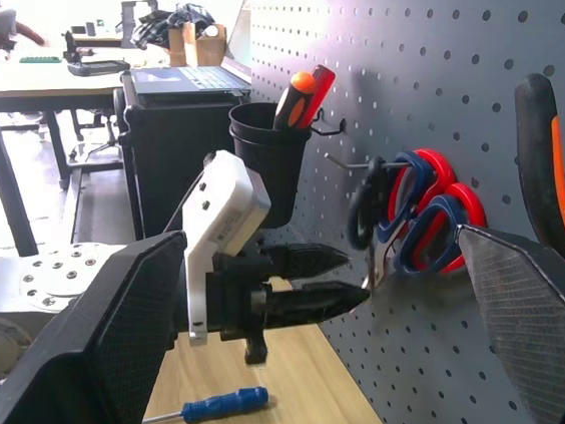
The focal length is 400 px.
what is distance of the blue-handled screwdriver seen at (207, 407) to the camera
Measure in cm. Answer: about 39.7 cm
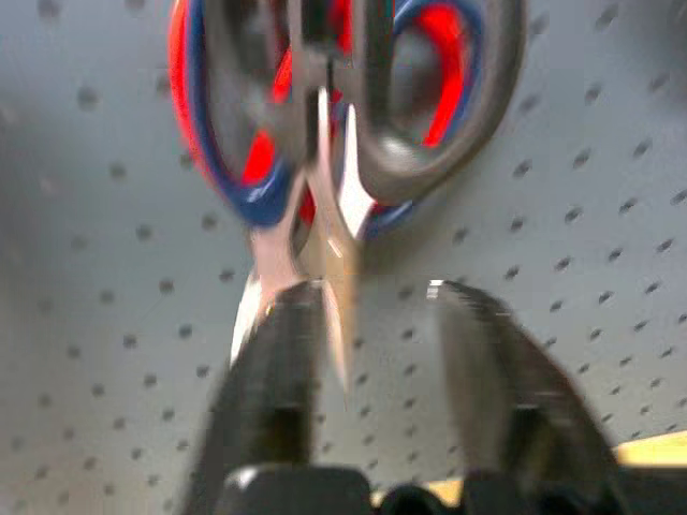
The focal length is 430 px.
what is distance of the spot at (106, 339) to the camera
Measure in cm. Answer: about 18.6 cm
